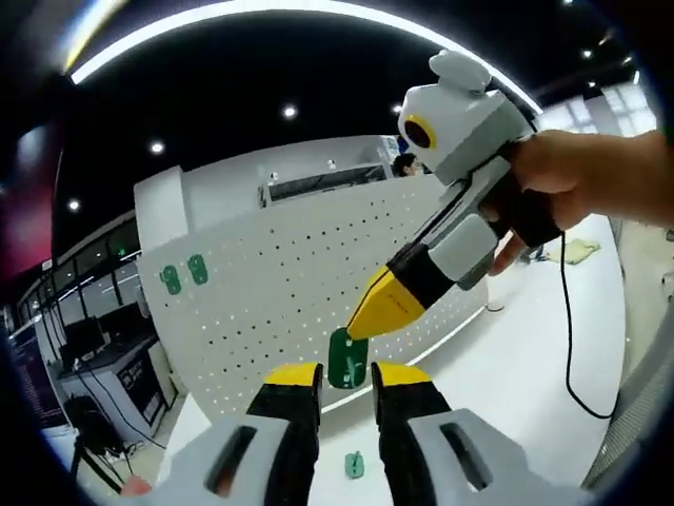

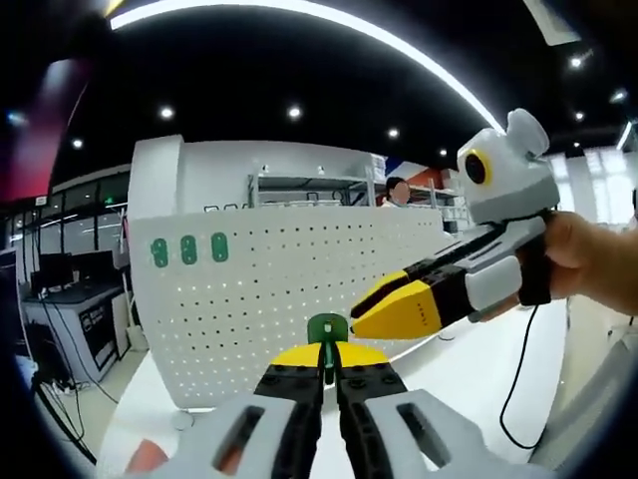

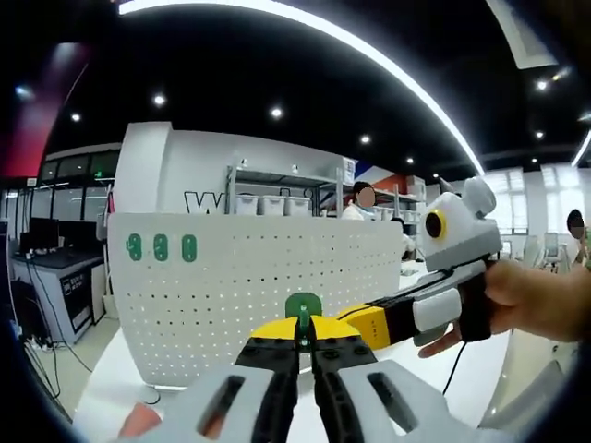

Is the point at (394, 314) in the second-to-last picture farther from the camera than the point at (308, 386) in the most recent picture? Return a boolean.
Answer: False
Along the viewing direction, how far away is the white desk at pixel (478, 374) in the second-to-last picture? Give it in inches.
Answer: 11.6 inches.
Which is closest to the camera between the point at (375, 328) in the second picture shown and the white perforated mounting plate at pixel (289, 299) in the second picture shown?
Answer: The point at (375, 328) in the second picture shown.
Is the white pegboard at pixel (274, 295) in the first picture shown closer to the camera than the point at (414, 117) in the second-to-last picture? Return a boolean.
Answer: True
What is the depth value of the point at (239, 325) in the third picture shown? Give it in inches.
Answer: 12.5 inches.
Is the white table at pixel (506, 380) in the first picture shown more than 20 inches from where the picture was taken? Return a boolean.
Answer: False
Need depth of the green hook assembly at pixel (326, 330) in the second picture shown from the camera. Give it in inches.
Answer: 4.9 inches.
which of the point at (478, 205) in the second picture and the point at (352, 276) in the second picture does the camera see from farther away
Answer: The point at (352, 276) in the second picture.
